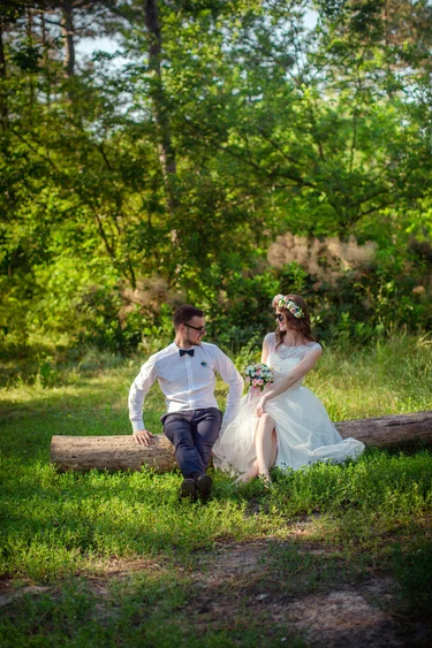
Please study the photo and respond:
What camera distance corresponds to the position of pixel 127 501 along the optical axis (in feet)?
17.6

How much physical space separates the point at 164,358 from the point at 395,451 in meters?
2.30

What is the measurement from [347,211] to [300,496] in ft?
27.1

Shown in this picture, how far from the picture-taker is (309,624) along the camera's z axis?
3489 millimetres

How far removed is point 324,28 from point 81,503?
35.4 feet

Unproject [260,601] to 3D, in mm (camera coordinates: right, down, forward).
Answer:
(244, 1505, 3786)

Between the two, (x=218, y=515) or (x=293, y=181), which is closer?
(x=218, y=515)

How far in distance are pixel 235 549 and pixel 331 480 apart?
126cm

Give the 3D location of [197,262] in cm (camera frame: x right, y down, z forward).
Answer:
(-32, -108, 1230)

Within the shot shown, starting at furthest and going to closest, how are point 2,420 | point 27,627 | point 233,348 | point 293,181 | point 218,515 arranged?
point 293,181
point 233,348
point 2,420
point 218,515
point 27,627

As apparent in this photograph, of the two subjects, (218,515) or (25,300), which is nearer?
(218,515)

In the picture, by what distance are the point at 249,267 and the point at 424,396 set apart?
15.5 feet

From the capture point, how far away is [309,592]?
12.6 feet

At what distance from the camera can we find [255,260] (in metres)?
11.9

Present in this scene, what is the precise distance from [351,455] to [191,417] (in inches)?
55.8

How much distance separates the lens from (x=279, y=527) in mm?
4839

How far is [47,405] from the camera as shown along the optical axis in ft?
30.2

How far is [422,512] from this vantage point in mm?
4871

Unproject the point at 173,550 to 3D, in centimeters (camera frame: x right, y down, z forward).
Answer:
(-27, 145, 448)

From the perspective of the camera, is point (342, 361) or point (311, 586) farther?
point (342, 361)

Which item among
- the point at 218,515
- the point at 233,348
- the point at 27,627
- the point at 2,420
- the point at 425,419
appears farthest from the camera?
the point at 233,348

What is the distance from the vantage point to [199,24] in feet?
42.5

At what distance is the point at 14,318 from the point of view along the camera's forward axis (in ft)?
43.0
